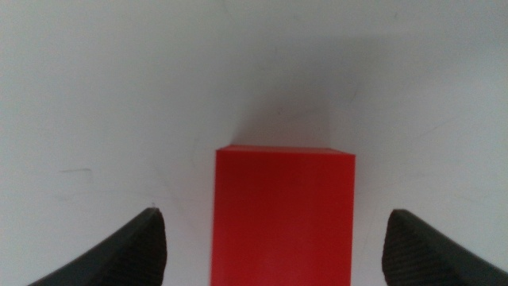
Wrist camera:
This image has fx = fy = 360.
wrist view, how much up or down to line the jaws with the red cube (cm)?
up 1.4 centimetres
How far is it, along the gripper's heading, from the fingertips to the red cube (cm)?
1.0 centimetres
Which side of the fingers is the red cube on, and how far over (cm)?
right 0.4 centimetres
